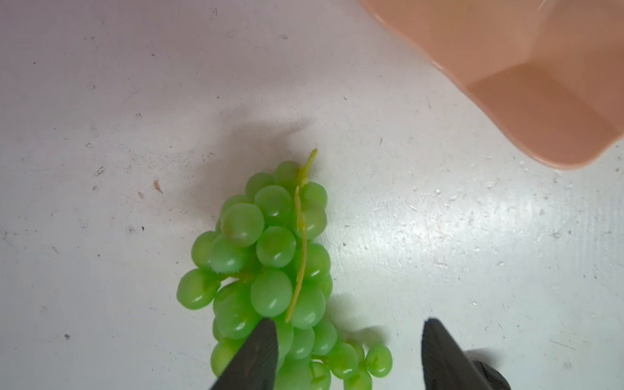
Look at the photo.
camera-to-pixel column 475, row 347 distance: 226 mm.
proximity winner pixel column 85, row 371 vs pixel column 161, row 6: Pixel column 161, row 6.
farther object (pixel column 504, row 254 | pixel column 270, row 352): Pixel column 504, row 254.
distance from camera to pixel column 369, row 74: 170 mm.
